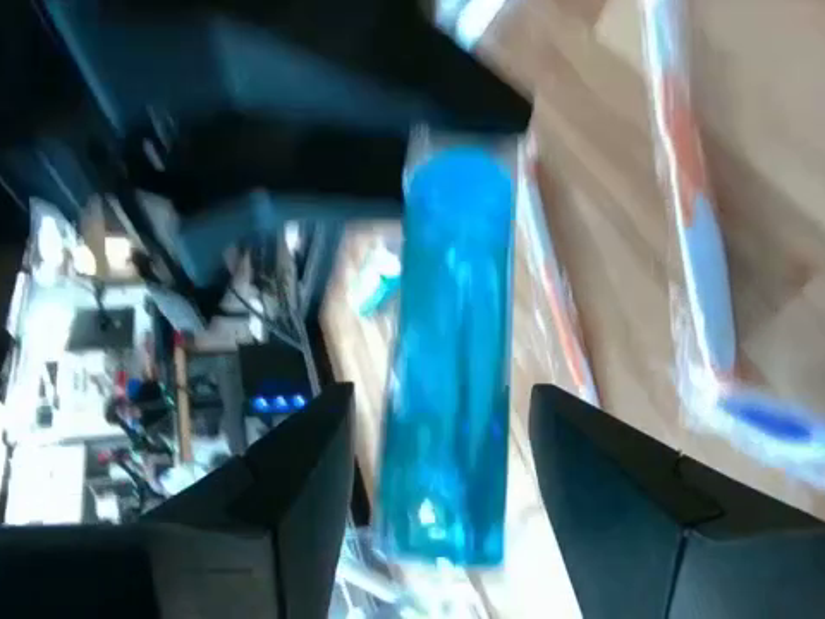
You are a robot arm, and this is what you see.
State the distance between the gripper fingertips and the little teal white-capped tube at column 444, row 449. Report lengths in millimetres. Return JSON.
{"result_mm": 25}
